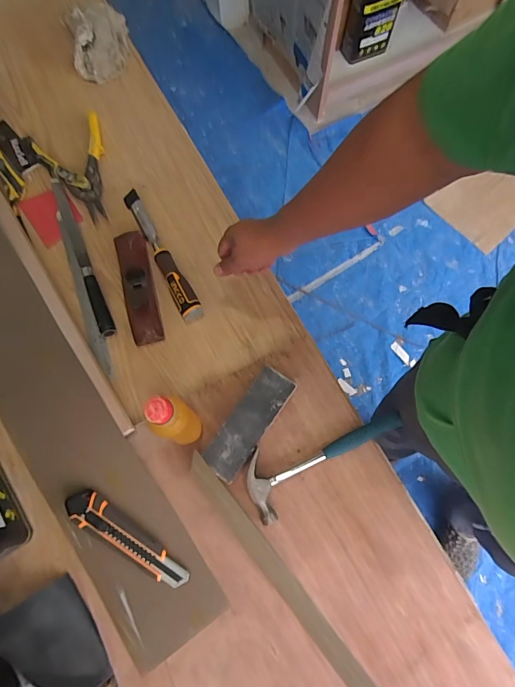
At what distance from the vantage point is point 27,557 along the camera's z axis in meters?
0.574

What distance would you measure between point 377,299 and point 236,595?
1023mm

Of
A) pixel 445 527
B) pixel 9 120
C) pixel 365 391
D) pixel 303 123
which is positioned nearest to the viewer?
pixel 9 120

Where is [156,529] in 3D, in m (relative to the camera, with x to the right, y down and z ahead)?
(-0.141, 0.260, 0.568)

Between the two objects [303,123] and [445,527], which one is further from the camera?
[303,123]

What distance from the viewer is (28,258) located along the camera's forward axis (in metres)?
0.692

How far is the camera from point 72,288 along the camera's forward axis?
0.685 m

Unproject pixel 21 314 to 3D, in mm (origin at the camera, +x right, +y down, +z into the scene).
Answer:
(-378, -46, 653)

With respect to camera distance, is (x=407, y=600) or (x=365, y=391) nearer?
(x=407, y=600)

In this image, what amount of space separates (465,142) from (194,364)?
0.498 m

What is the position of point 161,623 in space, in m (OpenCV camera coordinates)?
(-0.126, 0.367, 0.533)

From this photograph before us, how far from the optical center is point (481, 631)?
21.33 inches

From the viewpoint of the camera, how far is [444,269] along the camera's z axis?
1.380m

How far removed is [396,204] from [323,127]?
4.379 ft

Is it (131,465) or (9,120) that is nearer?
(131,465)

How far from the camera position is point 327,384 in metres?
0.640

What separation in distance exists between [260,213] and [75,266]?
32.46 inches

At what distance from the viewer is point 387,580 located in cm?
54.9

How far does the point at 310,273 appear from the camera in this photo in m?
1.358

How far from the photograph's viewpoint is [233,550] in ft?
1.855

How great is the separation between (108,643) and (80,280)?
0.531 meters

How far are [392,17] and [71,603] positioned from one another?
5.980 ft

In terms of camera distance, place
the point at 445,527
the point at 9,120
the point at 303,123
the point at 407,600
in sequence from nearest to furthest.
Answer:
1. the point at 407,600
2. the point at 9,120
3. the point at 445,527
4. the point at 303,123
